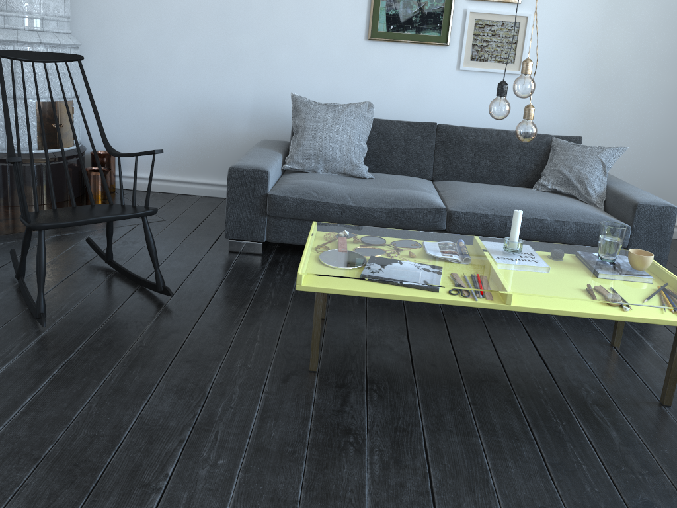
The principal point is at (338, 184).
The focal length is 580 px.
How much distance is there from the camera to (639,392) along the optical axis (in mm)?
2120

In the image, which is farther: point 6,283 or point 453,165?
point 453,165

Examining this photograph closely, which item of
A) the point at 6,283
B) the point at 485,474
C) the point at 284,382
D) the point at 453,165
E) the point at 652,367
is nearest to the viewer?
the point at 485,474

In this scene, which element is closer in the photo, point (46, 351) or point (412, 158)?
point (46, 351)

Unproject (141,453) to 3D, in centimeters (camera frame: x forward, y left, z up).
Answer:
(160, 54, -74)

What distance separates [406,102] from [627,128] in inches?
61.2

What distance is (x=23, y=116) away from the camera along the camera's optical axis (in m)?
3.60

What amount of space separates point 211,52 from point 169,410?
2.83m

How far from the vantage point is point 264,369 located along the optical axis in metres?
2.06

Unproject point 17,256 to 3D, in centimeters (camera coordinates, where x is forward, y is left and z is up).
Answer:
(289, 159, -36)

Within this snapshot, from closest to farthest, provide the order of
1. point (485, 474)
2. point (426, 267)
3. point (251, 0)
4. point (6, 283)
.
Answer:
1. point (485, 474)
2. point (6, 283)
3. point (251, 0)
4. point (426, 267)

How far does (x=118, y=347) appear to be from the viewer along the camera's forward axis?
213 centimetres

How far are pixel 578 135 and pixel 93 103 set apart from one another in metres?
3.15

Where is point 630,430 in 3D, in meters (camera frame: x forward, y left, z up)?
(1.89, -0.95, -0.80)

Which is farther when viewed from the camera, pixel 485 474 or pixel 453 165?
pixel 453 165

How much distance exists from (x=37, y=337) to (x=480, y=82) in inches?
122

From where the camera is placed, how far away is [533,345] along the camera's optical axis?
243 centimetres

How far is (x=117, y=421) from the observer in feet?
5.64

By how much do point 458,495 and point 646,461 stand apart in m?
0.64

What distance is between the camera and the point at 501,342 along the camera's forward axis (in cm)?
241

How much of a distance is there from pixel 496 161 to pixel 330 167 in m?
1.08

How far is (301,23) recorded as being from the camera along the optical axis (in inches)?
158

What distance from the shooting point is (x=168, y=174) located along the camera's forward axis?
14.1ft
